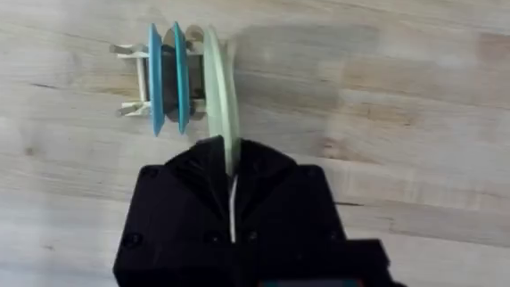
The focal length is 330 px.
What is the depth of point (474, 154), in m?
0.423
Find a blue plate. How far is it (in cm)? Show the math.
Pixel: (180, 36)
Edges: (179, 27), (185, 128)
Size in pixels = √((185 − 179)² + (128 − 27)²) = 101 px
True size ≈ 9.5 cm
Depth = focal length × true size / size in pixels = 330 × 9.5 / 101 = 31.0 cm
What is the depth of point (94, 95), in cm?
40.2
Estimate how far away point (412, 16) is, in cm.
39.8
